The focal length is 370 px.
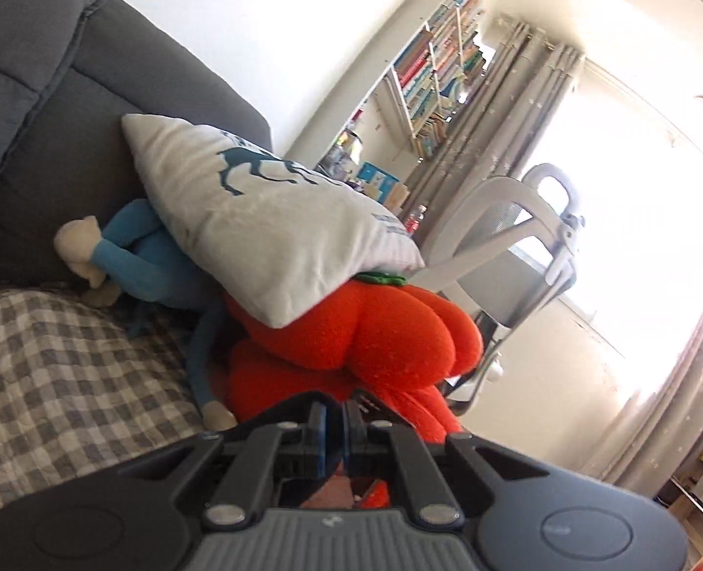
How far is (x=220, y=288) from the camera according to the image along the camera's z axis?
482 mm

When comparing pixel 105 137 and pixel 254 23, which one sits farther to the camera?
pixel 254 23

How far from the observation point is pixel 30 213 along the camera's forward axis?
30.0 cm

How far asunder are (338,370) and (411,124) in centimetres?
156.1

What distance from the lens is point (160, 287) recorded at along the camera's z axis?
38.4 centimetres

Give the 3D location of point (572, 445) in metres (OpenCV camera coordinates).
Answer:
(1.419, 0.964, 1.831)

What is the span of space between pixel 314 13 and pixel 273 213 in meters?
0.849

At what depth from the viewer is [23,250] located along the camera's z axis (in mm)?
301

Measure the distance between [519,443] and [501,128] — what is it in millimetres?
1876

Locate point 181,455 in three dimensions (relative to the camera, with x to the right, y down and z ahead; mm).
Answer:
(-42, 41, 76)

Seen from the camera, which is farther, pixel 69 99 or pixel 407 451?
pixel 69 99

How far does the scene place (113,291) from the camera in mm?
411

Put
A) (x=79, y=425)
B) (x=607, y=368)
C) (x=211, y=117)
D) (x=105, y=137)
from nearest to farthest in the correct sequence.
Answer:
(x=79, y=425), (x=105, y=137), (x=211, y=117), (x=607, y=368)

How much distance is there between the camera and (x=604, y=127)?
70.93 inches

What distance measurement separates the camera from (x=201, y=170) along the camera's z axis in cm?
38.7

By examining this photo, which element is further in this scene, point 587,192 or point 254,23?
point 587,192

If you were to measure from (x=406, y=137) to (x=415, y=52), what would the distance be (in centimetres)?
61.5

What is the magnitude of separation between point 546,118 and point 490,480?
2.253 metres

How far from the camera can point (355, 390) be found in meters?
0.332

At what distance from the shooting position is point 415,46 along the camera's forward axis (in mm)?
1186

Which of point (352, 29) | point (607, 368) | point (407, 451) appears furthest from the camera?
point (607, 368)

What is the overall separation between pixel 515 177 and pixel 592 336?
105.9 centimetres

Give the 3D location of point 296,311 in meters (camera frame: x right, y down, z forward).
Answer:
(-0.050, 0.024, 0.329)
